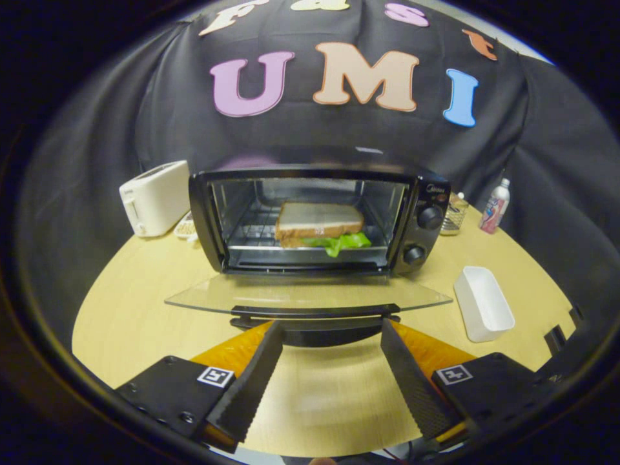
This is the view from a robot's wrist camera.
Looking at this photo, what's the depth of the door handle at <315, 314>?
Depth: 16.9 cm.

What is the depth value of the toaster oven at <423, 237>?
Roughly 26.2 cm.

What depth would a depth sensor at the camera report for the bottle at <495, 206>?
It's about 42.8 cm away.

